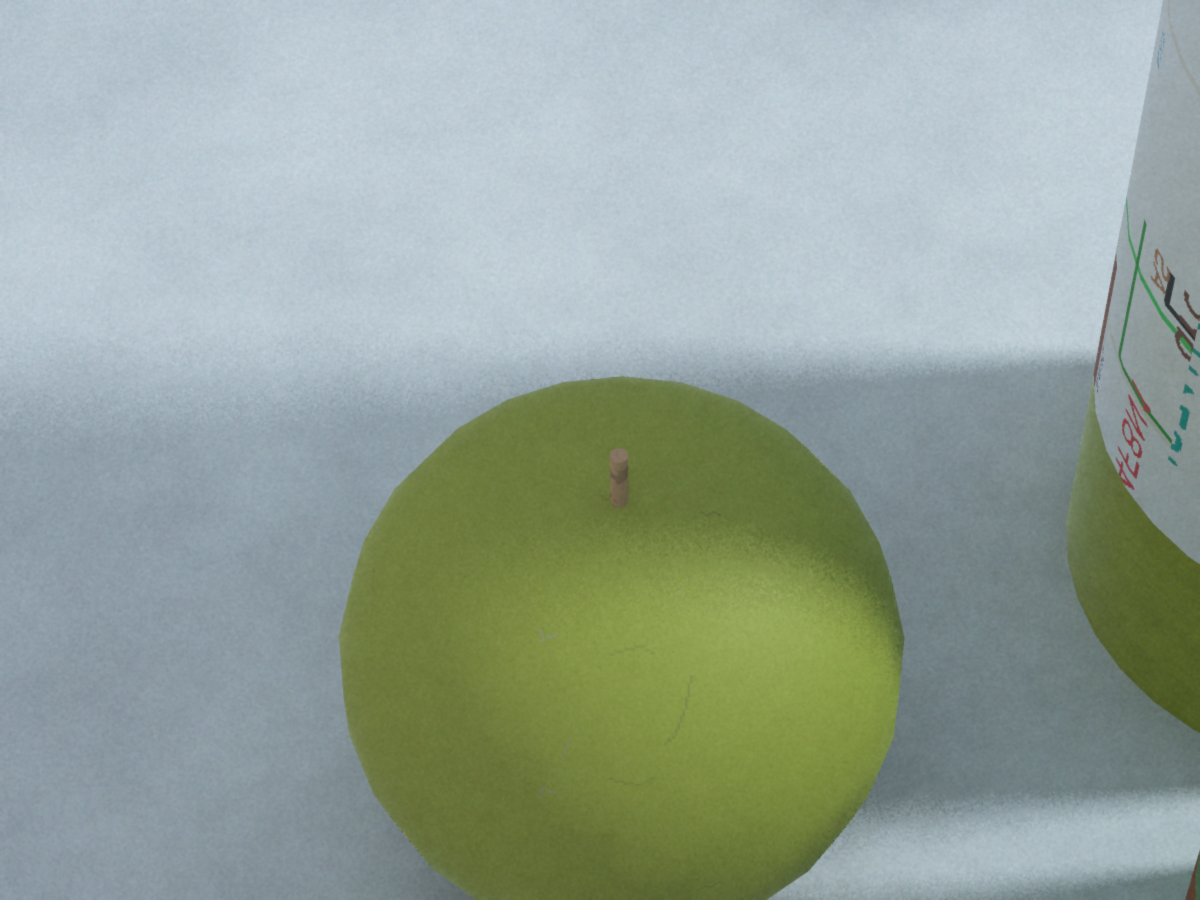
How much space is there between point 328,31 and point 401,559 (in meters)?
0.19

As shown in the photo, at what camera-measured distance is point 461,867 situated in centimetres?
42.0

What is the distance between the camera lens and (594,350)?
20.69 inches

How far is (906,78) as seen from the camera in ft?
1.86

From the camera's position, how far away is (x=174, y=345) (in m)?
0.53

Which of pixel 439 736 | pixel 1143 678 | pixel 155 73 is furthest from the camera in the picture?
pixel 155 73

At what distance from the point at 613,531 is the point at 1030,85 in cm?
19.5

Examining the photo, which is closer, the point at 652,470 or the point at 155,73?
the point at 652,470

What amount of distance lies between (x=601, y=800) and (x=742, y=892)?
0.100 ft

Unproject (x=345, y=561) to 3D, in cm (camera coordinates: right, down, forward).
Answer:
(-4.3, 1.9, 49.8)

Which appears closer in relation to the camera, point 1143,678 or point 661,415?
point 661,415

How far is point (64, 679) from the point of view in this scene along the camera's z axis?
48.4 cm

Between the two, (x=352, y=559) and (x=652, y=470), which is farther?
(x=352, y=559)

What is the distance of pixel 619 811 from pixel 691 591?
3.1 centimetres

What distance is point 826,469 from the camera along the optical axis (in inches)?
16.97

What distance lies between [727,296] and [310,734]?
0.379 ft

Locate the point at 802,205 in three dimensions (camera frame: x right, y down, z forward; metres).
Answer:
(0.037, -0.045, 0.546)

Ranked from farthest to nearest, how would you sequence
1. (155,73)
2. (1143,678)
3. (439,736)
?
1. (155,73)
2. (1143,678)
3. (439,736)

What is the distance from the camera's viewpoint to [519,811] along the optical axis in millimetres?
405

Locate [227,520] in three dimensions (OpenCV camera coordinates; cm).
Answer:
(-6.3, 1.2, 50.4)

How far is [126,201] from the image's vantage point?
0.55 meters

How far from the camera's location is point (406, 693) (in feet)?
1.35

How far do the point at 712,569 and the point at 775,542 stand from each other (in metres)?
0.01
